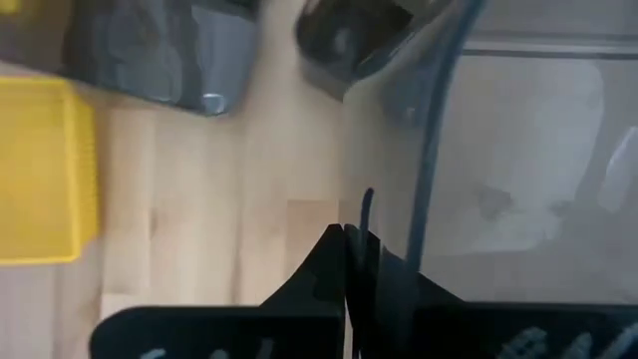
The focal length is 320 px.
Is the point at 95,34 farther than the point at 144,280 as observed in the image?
No

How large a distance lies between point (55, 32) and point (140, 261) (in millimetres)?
220

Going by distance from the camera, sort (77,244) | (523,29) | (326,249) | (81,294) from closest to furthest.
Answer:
(326,249)
(523,29)
(77,244)
(81,294)

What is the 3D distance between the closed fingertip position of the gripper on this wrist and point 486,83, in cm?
17.2

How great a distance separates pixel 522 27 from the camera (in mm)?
219

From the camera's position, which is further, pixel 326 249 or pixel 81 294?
pixel 81 294

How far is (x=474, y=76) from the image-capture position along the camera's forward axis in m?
0.215

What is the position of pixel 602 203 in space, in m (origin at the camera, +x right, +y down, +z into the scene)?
(0.206, 0.016, 0.231)

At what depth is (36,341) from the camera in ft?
1.026

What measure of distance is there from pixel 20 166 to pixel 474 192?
1.287 ft

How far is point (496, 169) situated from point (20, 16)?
40.8cm

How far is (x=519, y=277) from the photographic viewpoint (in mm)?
224

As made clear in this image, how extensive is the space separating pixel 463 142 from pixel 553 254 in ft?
0.349

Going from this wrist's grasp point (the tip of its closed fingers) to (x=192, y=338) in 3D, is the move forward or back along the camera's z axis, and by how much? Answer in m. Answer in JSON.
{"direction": "back", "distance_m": 0.074}

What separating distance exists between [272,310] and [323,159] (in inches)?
12.41

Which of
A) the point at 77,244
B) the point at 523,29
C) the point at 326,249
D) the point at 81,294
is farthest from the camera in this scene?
the point at 81,294

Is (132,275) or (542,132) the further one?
(132,275)

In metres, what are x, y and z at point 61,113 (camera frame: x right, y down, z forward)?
(-0.242, -0.065, 0.303)

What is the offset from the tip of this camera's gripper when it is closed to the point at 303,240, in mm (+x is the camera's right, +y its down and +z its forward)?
(-25, 45, 240)

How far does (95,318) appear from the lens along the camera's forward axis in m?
0.320

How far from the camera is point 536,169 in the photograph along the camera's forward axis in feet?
0.737

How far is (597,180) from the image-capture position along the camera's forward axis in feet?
0.756

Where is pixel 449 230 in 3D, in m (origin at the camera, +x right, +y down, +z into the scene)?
(0.089, 0.033, 0.217)

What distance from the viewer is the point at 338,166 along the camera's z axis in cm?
35.0

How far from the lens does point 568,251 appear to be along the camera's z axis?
0.753 ft

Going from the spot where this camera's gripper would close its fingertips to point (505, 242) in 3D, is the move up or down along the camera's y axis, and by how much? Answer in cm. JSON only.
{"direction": "down", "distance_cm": 2.4}

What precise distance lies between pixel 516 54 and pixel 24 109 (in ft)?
1.370
